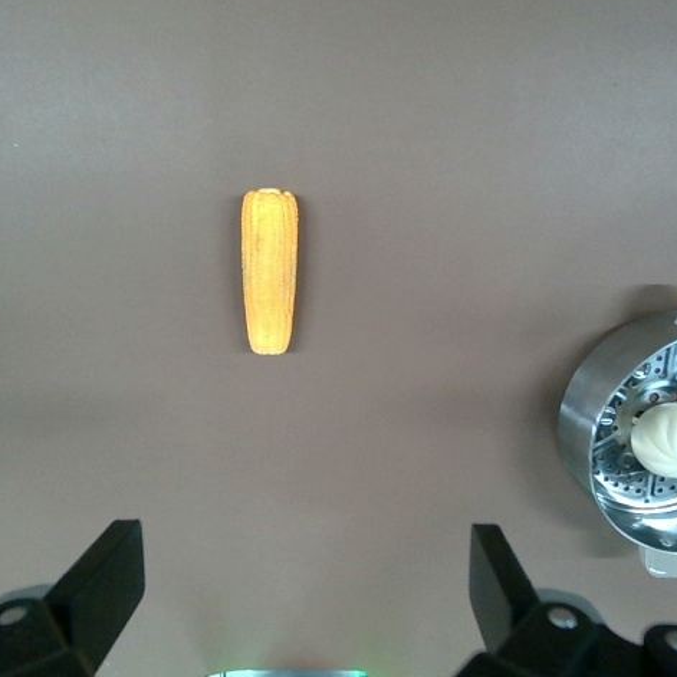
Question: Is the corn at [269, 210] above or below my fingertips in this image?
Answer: above

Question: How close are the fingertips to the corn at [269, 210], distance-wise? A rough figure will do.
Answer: 37 centimeters

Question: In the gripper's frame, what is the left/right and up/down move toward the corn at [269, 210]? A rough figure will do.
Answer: left by 6 centimeters, up by 13 centimeters

